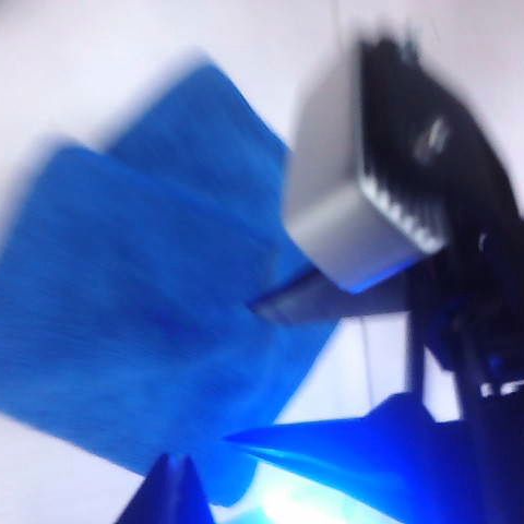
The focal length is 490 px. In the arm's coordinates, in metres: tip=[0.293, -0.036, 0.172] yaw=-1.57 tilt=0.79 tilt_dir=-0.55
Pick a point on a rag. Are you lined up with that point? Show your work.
Rag: pixel (117, 329)
Where the gripper would land if lowered vertically: (55, 389)
Error right in the picture ≈ 0.023 m
Error up in the picture ≈ 0.026 m
Picture right, in the arm's axes = (cos(yaw), sin(yaw)) = (cos(-1.57), sin(-1.57)) = (0.001, -1.000)
Picture up, in the arm's axes = (-sin(yaw), cos(yaw)) = (1.000, 0.001)
Move = error right × picture right + error up × picture up = 0.023 × (0.001, -1.000) + 0.026 × (1.000, 0.001) = (0.026, -0.023) m
Goal = tip + move = (0.293, -0.036) + (0.026, -0.023) = (0.319, -0.059) m
Length of the move = √(0.026² + (-0.023)²) = 0.035 m
Lined up (within 0.02 m)? 0.035 ≥ 0.02, so no
